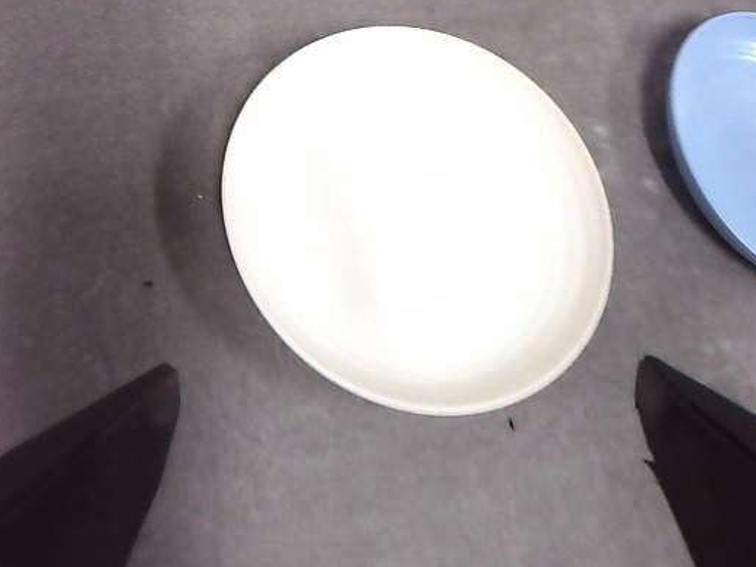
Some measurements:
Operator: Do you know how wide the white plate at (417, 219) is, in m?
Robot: roughly 0.20 meters
